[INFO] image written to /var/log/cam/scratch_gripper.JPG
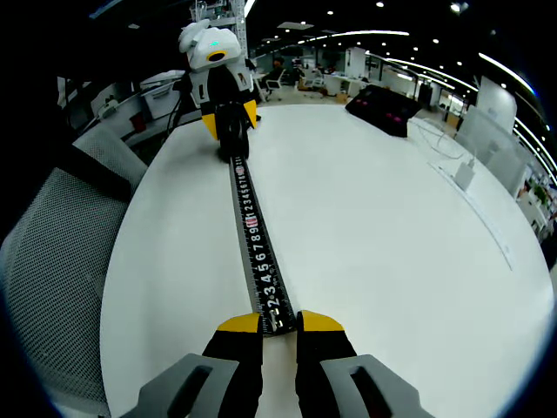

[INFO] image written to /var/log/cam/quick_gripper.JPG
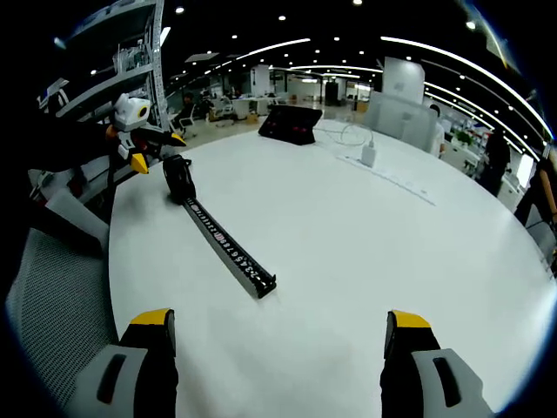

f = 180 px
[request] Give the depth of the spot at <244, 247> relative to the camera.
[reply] About 9.3 inches from the camera.
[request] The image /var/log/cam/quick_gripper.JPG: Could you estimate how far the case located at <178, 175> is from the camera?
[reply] Close to 11.7 inches.
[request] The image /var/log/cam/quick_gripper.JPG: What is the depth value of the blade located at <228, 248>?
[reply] Roughly 8.7 inches.
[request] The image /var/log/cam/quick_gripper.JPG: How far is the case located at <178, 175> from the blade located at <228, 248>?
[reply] About 7.4 inches.
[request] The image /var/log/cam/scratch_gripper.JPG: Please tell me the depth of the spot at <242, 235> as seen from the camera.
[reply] Somewhere near 6.6 inches.
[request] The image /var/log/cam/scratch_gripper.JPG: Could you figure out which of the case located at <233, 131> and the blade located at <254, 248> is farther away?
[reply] The case is more distant.
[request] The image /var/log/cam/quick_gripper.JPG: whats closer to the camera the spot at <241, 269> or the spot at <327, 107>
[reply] The spot at <241, 269> is nearer.
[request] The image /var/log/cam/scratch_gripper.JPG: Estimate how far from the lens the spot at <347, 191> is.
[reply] That's 8.5 inches.
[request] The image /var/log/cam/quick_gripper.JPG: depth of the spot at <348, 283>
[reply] About 7.6 inches from the camera.
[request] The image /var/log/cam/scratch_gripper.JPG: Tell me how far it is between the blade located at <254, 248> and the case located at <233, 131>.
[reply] 7.5 inches or so.
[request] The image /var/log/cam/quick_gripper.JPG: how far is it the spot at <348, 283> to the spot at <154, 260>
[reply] Looks like 10.3 inches.
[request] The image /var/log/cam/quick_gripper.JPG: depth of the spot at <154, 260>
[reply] That's 8.5 inches.
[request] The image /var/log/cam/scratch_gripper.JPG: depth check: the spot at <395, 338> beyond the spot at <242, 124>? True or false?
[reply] False
